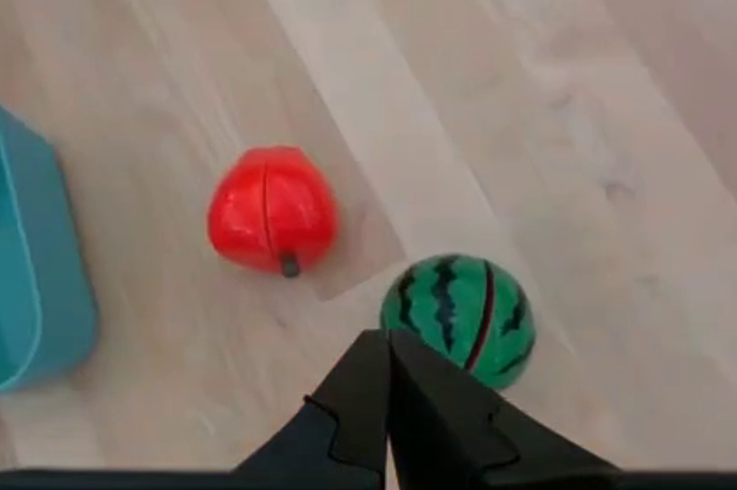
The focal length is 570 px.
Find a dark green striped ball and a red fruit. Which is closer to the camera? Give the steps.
Dark green striped ball: at (461, 317), depth ≈ 20.9 cm
Red fruit: at (270, 212), depth ≈ 23.7 cm
Depths: 20.9 < 23.7
Closer: dark green striped ball
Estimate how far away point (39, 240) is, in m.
0.265
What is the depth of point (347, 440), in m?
0.063
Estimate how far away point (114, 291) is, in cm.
30.2
